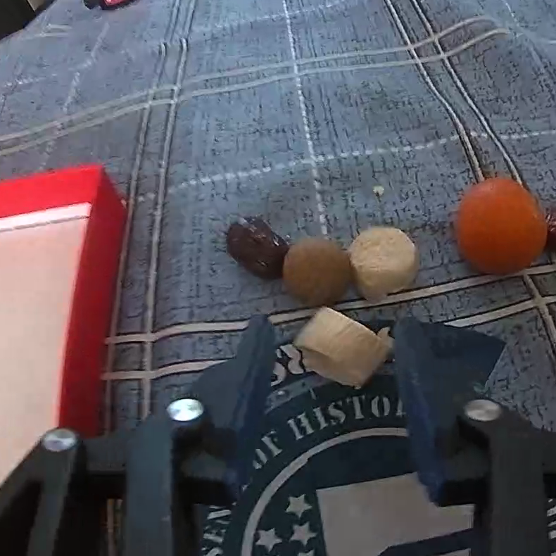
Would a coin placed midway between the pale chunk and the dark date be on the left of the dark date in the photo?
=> no
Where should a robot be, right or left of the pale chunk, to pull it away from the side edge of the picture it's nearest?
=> left
